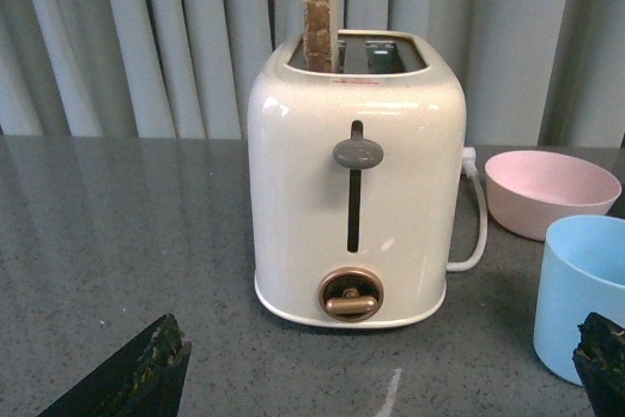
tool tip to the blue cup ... 10.1 inches.
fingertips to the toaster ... 5.4 inches.
